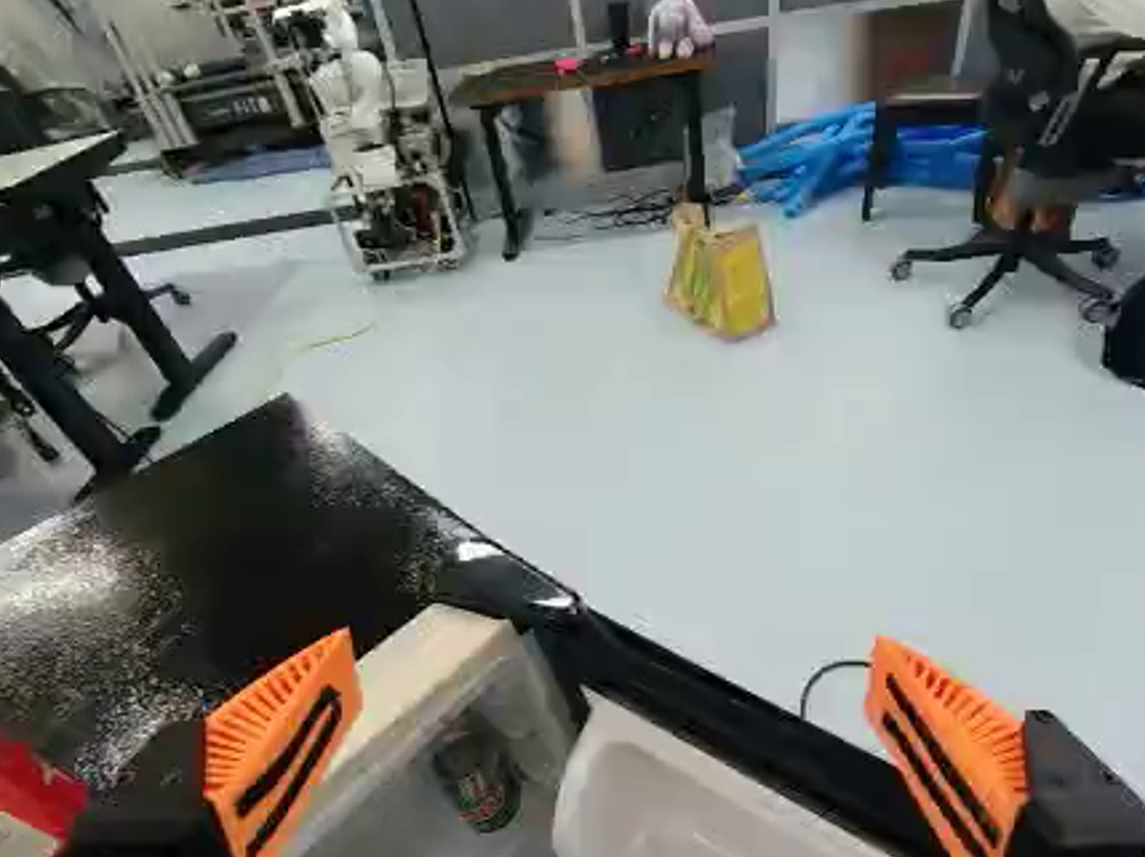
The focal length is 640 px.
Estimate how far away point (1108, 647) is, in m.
1.180
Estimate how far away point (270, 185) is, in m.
4.399
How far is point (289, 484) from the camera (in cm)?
50.2
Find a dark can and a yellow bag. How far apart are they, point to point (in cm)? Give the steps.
Dark can: at (471, 759), depth ≈ 61.6 cm
Yellow bag: at (721, 284), depth ≈ 203.6 cm
Offset across the image ≈ 108.3 cm
Depth offset = 203.6 - 61.6 = 142.0 cm
Distance = √(offset across the image² + depth offset²) = √(108.3² + 142.0²) = 178.6 cm
